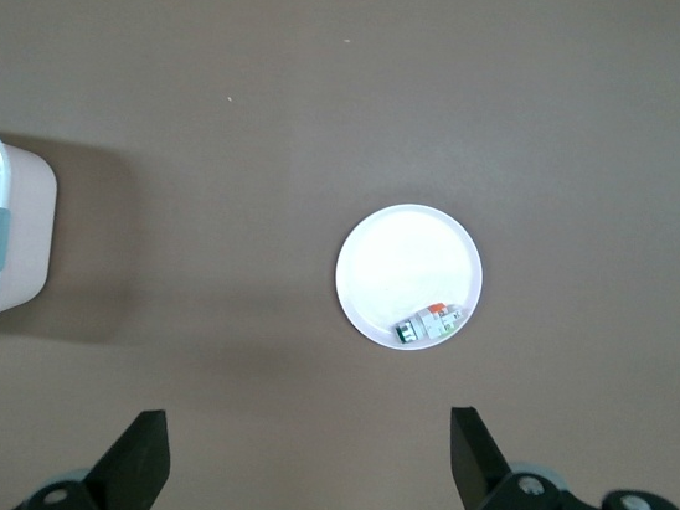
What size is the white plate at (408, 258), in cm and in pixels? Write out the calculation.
Physical size ≈ 18.6 cm
Edge pixels: (336, 277), (482, 277)
Size in pixels = 482 - 336 = 146 px
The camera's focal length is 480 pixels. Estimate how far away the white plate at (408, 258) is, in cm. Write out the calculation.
Depth = focal length · physical size / size in pixels = 480 · 18.6 / 146 = 61.2 cm
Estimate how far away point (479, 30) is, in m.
0.612
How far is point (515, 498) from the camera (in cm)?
10.0
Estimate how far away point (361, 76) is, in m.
0.615
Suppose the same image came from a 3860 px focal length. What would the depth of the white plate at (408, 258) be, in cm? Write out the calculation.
Depth = focal length · physical size / size in pixels = 3860 · 18.6 / 146 = 491.8 cm
